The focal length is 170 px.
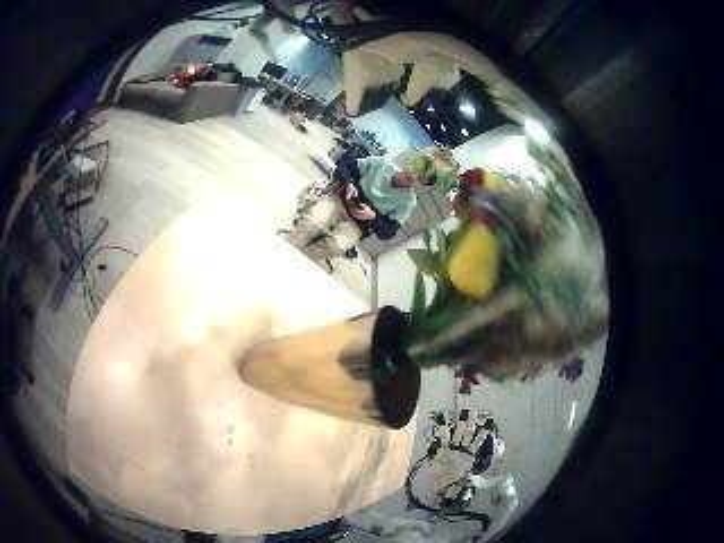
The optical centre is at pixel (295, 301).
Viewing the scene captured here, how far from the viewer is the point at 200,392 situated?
0.241 metres

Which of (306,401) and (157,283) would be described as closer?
(306,401)

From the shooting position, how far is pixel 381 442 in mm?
459

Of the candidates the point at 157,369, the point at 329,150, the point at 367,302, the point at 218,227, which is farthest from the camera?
the point at 329,150

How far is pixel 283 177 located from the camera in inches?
69.93

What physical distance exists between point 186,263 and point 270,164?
2.144 m

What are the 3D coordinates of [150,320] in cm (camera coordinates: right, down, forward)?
(-24.8, 3.2, 22.5)

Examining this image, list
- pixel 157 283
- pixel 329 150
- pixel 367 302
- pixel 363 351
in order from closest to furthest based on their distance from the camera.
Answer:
pixel 363 351 < pixel 157 283 < pixel 367 302 < pixel 329 150

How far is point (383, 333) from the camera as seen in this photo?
0.124 metres

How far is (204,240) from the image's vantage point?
32.3 centimetres

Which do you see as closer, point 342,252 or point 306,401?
point 306,401

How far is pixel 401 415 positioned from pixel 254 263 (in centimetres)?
38.0

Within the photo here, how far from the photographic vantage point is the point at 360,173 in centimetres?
94.7

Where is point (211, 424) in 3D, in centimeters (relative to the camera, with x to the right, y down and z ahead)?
(-15.1, 21.3, 23.1)

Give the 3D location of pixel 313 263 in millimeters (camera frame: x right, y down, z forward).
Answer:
(45, -116, 508)

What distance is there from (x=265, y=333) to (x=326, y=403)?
0.241m

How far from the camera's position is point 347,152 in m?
2.498

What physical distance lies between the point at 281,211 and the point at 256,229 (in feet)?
4.429

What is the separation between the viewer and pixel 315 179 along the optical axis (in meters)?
2.253

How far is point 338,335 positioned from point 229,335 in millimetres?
239

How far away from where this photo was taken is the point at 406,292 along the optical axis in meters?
1.654

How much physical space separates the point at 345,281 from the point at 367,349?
1.794m

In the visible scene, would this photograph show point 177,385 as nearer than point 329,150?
Yes
